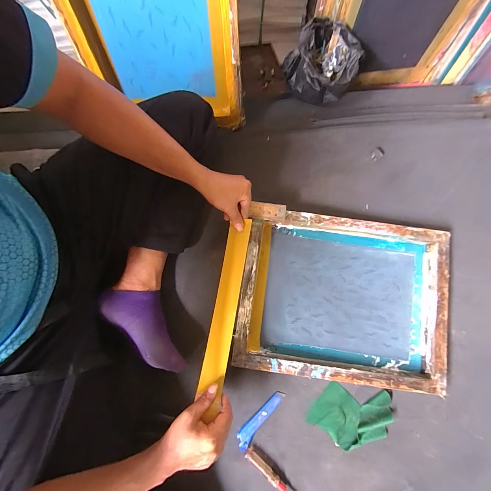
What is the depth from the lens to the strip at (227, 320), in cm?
51.1
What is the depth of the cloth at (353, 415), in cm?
55.3
